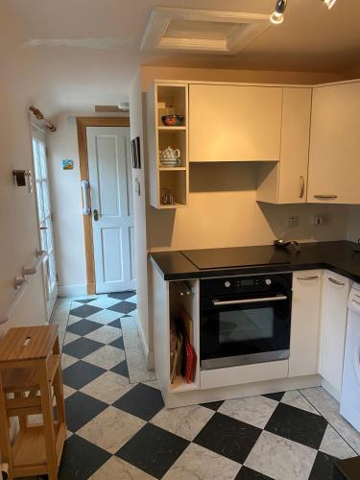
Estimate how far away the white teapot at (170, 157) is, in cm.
228.3
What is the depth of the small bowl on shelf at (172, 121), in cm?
225.4
